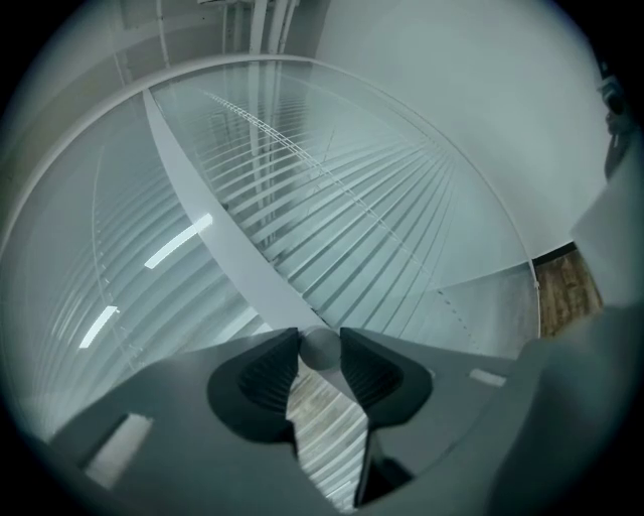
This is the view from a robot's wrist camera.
How far does the camera sit from the small round knob located at (322, 349)? Round it. Don't use digits. Nine centimetres.
How far does the camera sit from pixel (373, 358)? Round it. Don't use digits. Six centimetres.
How far does the camera sit from pixel (411, 225)? Round it. Don't use digits. Twenty-two centimetres.
How far does the camera sit from pixel (401, 317)? Round it. Don't use digits. Sixteen centimetres.
How far does the camera sit from pixel (326, 360)? Round it. Don't use digits. Nine centimetres.
